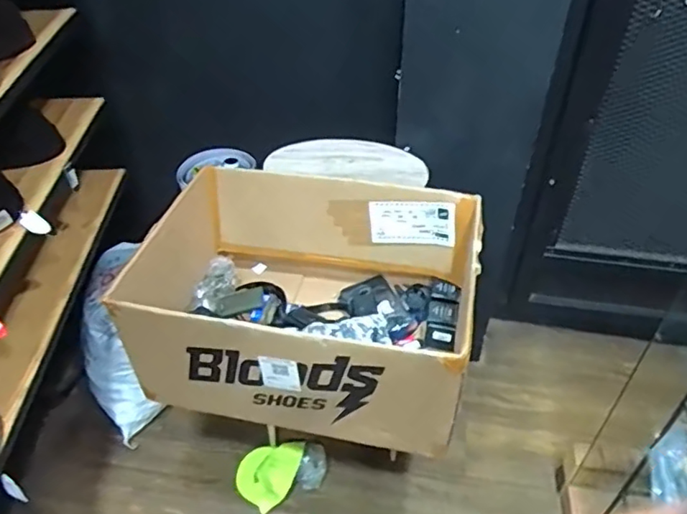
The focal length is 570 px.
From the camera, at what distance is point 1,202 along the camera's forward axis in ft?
3.974

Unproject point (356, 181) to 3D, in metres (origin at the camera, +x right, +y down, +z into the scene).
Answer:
(0.031, -0.184, 1.391)

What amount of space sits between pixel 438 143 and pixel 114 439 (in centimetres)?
122.2

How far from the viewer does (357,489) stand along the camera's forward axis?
156.0cm

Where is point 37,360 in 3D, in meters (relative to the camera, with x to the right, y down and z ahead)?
(-0.629, 0.214, 1.178)

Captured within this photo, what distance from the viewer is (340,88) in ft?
6.126

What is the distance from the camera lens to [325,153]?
1.385m

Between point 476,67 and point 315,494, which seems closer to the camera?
point 476,67

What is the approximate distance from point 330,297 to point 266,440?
464 mm

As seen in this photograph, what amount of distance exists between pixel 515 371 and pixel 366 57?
3.628 ft

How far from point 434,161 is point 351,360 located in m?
0.572

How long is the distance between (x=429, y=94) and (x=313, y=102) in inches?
26.37

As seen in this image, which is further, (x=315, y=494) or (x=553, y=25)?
(x=315, y=494)

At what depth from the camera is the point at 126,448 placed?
1665mm

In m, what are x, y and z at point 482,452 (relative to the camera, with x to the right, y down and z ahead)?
(0.401, 0.565, 1.652)

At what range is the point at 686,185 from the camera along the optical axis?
4.867ft

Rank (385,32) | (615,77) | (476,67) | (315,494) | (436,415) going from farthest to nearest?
1. (385,32)
2. (315,494)
3. (615,77)
4. (476,67)
5. (436,415)

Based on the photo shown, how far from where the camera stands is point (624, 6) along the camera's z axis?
124.6 centimetres

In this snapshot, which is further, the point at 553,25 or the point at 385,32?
the point at 385,32

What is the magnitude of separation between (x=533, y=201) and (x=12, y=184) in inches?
51.34

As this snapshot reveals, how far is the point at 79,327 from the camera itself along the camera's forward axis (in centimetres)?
172.1

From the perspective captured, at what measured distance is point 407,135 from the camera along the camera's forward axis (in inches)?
52.74

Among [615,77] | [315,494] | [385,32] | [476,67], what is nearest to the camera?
[476,67]
